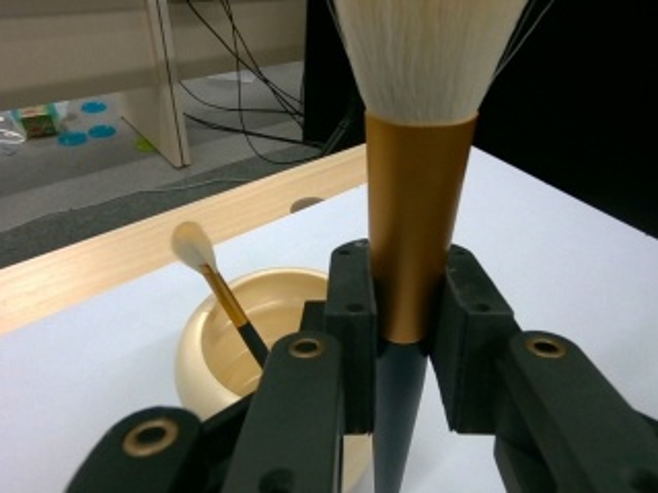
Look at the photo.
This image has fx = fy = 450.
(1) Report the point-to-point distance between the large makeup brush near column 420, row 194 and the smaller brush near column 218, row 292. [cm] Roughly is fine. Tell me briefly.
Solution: Close to 16 cm.
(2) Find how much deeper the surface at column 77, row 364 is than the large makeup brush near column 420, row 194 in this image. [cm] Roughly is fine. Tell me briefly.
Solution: Close to 23 cm.
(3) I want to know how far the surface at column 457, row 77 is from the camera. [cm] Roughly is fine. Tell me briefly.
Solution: Roughly 6 cm.
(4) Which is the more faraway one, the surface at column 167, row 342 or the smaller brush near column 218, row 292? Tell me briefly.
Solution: The surface at column 167, row 342, I'd say.
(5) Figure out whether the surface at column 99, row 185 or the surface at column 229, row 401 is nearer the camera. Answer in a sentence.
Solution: I'd say the surface at column 229, row 401.
